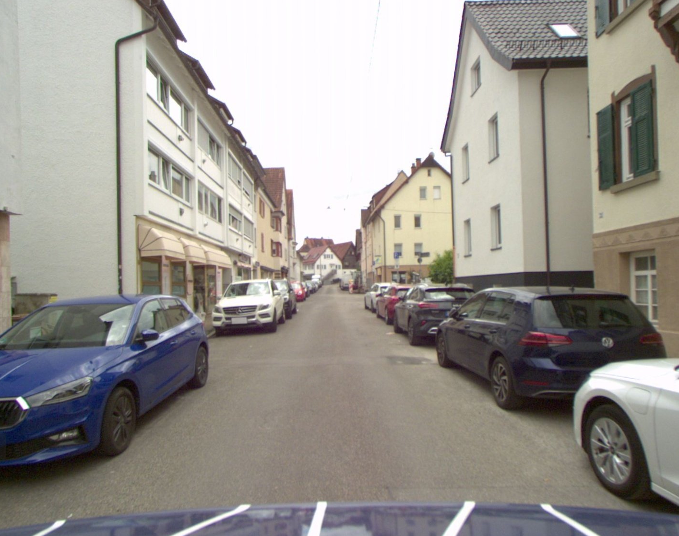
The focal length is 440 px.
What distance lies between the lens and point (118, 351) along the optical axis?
14.1ft

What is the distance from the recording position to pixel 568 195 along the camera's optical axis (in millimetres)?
12772

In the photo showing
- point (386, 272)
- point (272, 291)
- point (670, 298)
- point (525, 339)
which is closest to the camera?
point (525, 339)

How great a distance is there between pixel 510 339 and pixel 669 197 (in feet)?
15.5

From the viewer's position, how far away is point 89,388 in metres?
3.66

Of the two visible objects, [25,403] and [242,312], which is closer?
[25,403]

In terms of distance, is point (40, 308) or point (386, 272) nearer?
point (40, 308)

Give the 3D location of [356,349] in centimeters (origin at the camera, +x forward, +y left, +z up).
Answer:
(1053, -38, -198)

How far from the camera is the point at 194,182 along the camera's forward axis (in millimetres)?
17433

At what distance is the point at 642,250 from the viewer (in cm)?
820

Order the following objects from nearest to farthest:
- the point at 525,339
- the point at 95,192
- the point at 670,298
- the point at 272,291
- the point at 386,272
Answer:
the point at 525,339, the point at 670,298, the point at 95,192, the point at 272,291, the point at 386,272

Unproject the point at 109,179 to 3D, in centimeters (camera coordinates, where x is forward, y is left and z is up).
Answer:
(1243, 668, 254)

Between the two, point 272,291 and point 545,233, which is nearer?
point 545,233

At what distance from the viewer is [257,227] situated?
3405 cm

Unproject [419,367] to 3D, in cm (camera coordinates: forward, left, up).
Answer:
(837, -150, -192)

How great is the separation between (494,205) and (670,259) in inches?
296

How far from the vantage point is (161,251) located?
1258 cm

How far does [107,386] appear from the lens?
383cm

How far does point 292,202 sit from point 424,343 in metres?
56.9

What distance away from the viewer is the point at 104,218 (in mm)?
12363

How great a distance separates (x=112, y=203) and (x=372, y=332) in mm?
8654

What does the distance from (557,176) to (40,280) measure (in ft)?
49.8

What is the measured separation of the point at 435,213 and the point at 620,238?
3852 cm
